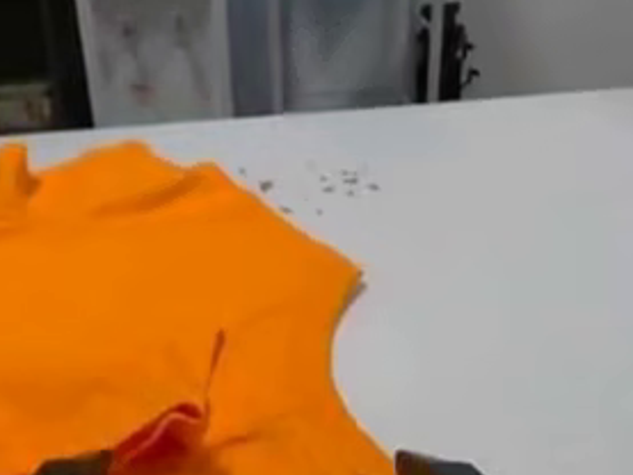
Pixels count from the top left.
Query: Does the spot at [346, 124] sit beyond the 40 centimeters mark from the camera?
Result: Yep.
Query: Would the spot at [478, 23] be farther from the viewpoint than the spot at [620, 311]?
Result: Yep.
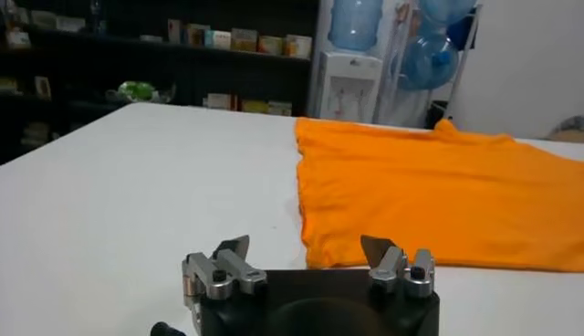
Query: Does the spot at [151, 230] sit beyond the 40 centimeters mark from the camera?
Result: Nope.
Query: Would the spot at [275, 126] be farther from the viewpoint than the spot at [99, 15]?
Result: Nope.
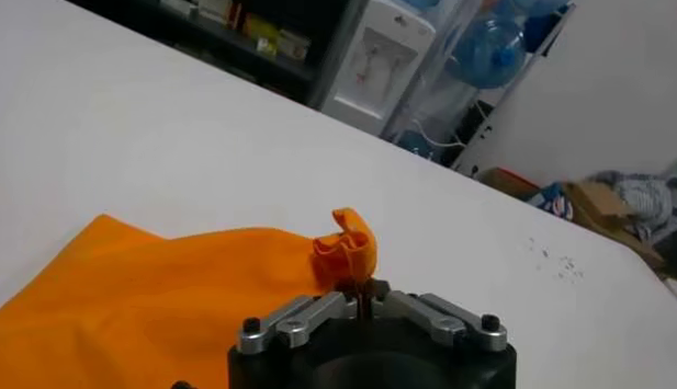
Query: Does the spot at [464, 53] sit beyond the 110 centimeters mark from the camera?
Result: Yep.
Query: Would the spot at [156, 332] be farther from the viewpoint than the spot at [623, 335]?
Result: Nope.
